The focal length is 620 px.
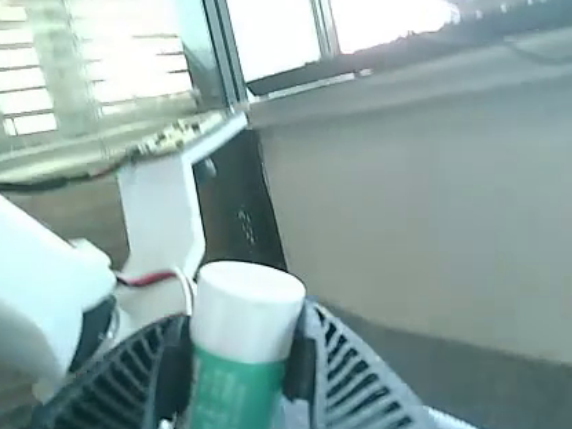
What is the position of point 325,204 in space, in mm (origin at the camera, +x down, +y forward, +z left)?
(-12, 763, -49)

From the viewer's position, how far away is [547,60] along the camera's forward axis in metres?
0.46

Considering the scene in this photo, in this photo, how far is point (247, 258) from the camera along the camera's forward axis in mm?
837

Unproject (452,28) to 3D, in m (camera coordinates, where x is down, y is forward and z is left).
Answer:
(-0.148, 0.498, -0.133)

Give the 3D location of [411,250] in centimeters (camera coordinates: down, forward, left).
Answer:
(3.8, 66.9, -13.4)

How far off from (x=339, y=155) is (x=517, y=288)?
24.4 centimetres

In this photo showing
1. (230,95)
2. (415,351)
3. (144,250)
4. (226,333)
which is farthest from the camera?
(230,95)

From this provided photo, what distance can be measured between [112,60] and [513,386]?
56.5 centimetres

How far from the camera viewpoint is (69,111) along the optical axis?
0.72 metres

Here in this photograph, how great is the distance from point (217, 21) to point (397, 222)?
14.12 inches

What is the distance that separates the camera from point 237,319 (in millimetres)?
118

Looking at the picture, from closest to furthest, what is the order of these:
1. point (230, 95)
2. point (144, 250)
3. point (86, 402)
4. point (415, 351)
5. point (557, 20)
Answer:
point (86, 402) → point (144, 250) → point (557, 20) → point (415, 351) → point (230, 95)

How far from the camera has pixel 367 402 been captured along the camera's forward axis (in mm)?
99

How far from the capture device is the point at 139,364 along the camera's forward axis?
0.11m

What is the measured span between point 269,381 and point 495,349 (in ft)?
1.77

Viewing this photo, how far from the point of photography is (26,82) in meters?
0.69

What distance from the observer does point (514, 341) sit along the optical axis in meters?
0.59

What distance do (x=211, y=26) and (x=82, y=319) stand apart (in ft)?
2.24

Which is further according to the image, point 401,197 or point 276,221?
point 276,221

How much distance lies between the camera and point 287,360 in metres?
0.12

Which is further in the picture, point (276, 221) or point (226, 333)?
point (276, 221)

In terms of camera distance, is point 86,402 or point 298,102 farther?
point 298,102
